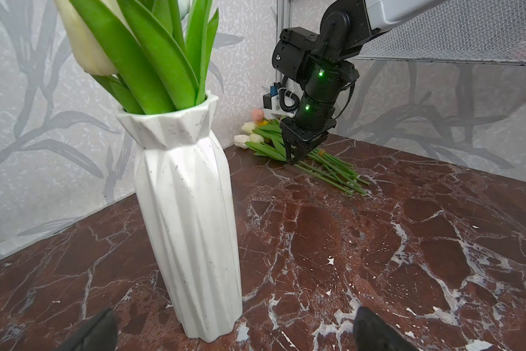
Question: how far is the matt white faceted vase away from the gripper tips
Round it.
Answer: 4 inches.

